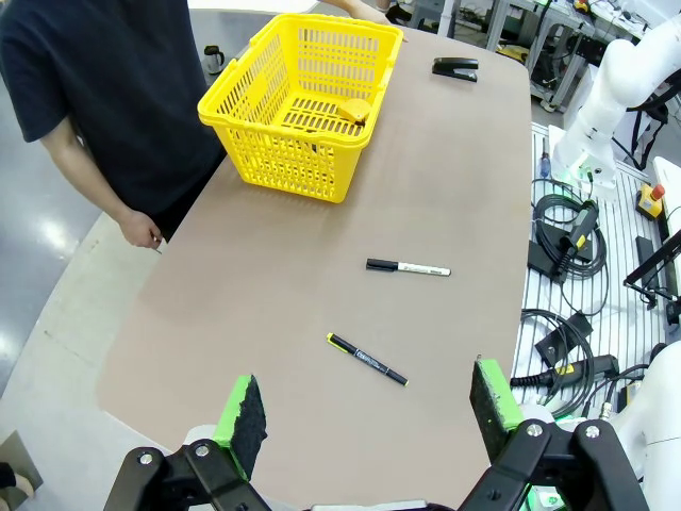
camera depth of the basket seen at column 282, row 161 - 57.7 cm
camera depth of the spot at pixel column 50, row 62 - 43.6 cm
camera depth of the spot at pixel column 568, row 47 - 195.9 cm
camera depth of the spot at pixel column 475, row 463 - 46.9 cm
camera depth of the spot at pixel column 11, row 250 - 160.8 cm
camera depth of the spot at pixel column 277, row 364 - 53.3 cm
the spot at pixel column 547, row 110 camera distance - 219.1 cm
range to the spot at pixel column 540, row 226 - 82.3 cm
